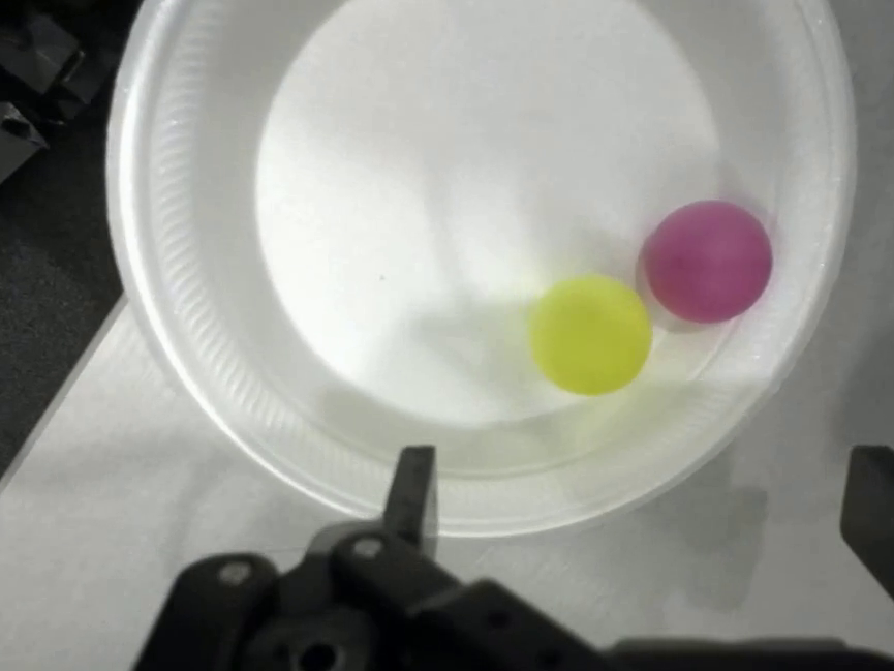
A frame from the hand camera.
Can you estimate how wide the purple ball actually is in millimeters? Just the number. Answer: 41
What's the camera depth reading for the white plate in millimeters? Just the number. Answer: 239
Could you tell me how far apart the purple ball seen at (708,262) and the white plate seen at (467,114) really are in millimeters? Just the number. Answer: 89
